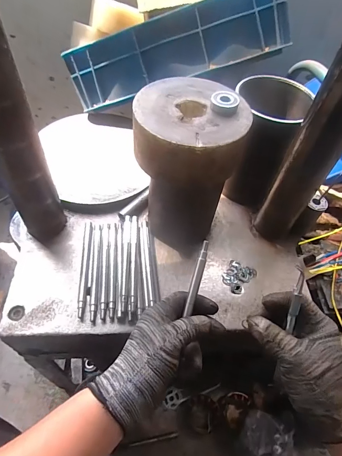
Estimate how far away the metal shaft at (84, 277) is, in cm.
47.0
